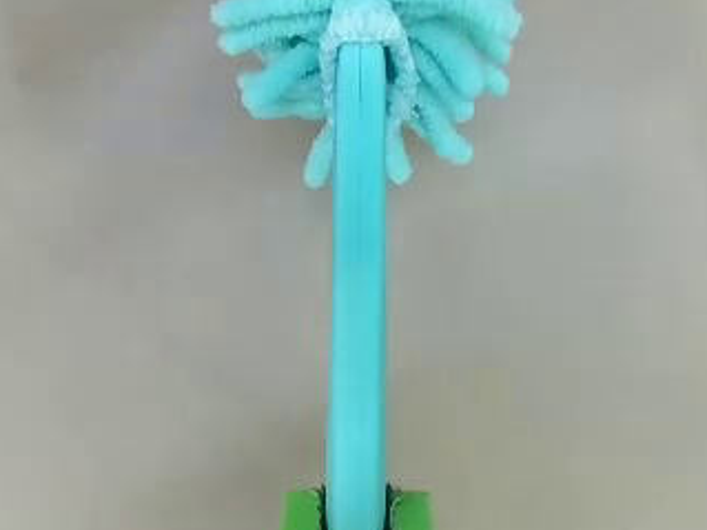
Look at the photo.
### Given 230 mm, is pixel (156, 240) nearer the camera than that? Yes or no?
no

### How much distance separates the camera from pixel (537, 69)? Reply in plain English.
It's 320 mm away.

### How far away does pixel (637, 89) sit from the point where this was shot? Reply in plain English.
Roughly 320 mm from the viewpoint.

